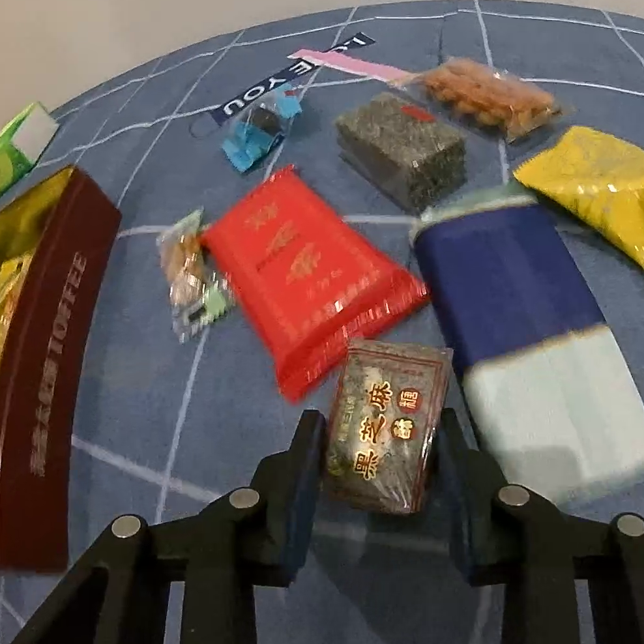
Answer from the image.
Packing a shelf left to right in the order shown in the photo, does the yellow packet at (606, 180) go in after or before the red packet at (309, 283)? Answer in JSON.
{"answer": "after"}
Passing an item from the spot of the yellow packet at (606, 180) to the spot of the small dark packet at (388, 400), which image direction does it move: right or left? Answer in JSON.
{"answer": "left"}
